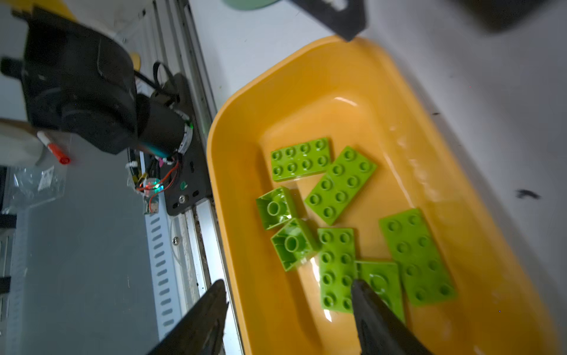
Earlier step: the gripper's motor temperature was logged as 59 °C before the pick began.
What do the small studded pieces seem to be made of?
Hard plastic
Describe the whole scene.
An orange-yellow tub holding several green toy bricks sits on a light surface, with dark gripper fingers reaching in from the bottom edge. On the left, a black piece of equipment with some wiring is mounted near a metal rail, above a grey area.
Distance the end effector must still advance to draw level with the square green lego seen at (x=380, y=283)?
Along the tool axis, the square green lego seen at (x=380, y=283) sits beyond the tool tip by 4.4 centimeters.
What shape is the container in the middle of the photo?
It is an open, roughly rectangular tub with rounded corners.
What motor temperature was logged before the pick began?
The logged motor temperature was 59 °C.
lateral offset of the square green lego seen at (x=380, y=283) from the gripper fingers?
Measured left/right from the fingertips, the square green lego seen at (x=380, y=283) sits 7.6 centimeters to the right.
